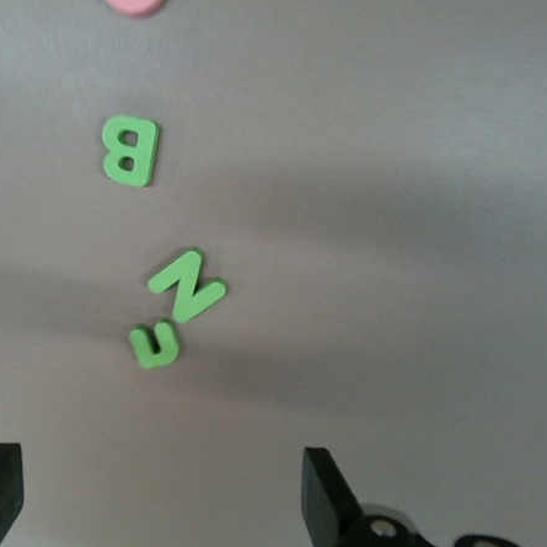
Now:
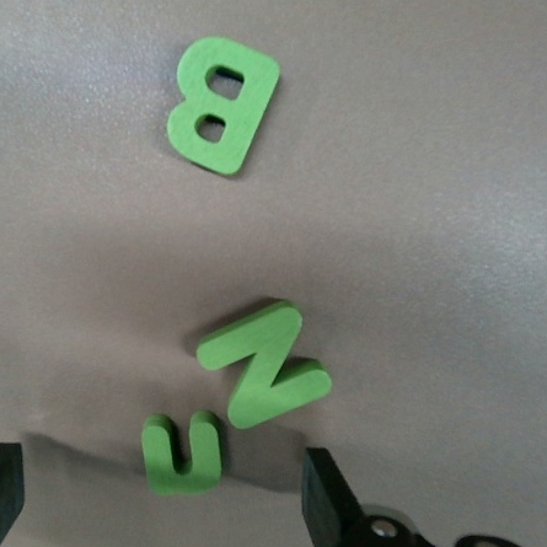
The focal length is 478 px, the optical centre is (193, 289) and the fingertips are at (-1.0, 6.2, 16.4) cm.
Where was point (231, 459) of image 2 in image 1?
[184, 341]
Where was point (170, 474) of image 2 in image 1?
[151, 356]
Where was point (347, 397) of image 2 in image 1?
[240, 295]
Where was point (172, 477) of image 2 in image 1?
[153, 357]
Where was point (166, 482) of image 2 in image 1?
[149, 360]
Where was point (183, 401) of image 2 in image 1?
[150, 313]
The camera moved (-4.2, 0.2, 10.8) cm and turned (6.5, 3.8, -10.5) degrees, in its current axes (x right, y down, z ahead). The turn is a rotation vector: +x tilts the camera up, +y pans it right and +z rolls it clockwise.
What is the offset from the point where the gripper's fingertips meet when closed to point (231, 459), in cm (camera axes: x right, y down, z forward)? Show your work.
Same point in image 1: (184, 341)
Lens distortion: small
Without the rotation = (184, 341) rotated by (-6.5, -3.8, 10.5) degrees = (137, 391)
Parallax in x = 137 - 231 = -94 px
Pixels from centre = 137 - 193 = -56 px
Depth = (focal length · move right - pixels from centre · move ahead) / parallax = (478 · (-4.2) - (-56) · 10.8) / (-94) = (-2007.6 - (-604.8)) / (-94) = -1402.8 / (-94) = 14.9 cm
Right of the camera = (x - centre x) · depth / focal length = (231 - 193) · 14.9 / 478 = 1.2 cm
Down from the camera = (y - centre y) · depth / focal length = (459 - 289) · 14.9 / 478 = 5.3 cm
From the fingertips = (right, down, depth) - fingertips = (1.2, 5.3, 14.9) - (-1.0, 6.2, 16.4) = (2.2, -0.9, -1.5) cm
Between the fingers? maybe
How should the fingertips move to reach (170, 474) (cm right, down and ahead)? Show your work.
Same point in image 1: (151, 356)
Lens distortion: small
Without the rotation = (151, 356) rotated by (-6.5, -3.8, 10.5) degrees = (101, 401)
Parallax in y = 401 - 474 = -73 px
Pixels from centre = 401 - 289 = 112 px
Depth = (focal length · move down - pixels from centre · move ahead) / parallax = (478 · 0.2 - 112 · 10.8) / (-73) = (95.6 - 1209.6) / (-73) = -1114 / (-73) = 15.3 cm
Right of the camera = (x - centre x) · depth / focal length = (170 - 193) · 15.3 / 478 = -0.7 cm
Down from the camera = (y - centre y) · depth / focal length = (474 - 289) · 15.3 / 478 = 5.9 cm
From the fingertips = (right, down, depth) - fingertips = (-0.7, 5.9, 15.3) - (-1.0, 6.2, 16.4) = (0.3, -0.3, -1.1) cm
Between the fingers? yes
